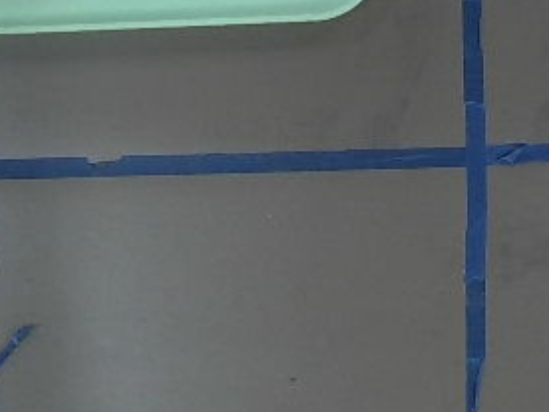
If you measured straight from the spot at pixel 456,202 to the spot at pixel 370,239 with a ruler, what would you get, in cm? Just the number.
4.7
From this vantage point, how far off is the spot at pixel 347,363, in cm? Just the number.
46.4
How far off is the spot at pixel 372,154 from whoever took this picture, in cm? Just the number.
45.4
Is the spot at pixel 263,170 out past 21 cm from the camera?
yep
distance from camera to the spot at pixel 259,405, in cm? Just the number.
46.7
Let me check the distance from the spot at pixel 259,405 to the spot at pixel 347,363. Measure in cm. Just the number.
4.9
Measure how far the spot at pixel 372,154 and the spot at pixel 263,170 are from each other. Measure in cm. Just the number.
5.5
